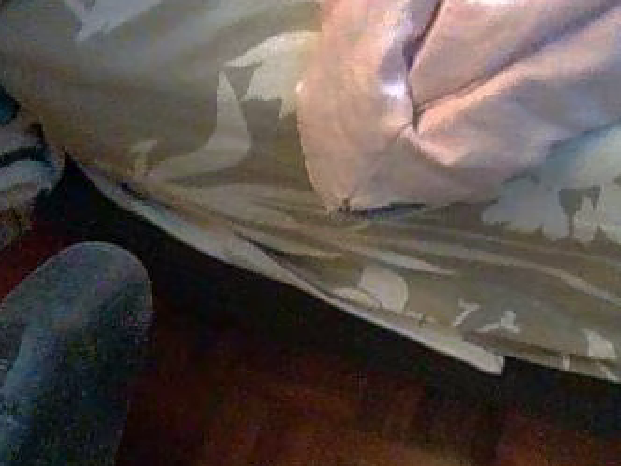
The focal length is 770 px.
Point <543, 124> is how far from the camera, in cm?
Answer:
It's 23.9 cm away.
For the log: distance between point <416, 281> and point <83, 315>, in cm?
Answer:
32.7 cm
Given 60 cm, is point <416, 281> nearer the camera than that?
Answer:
yes
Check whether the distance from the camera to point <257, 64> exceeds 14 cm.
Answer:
yes
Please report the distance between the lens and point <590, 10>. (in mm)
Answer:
Approximately 218 mm.
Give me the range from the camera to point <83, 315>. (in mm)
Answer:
It's roughly 81 mm from the lens.
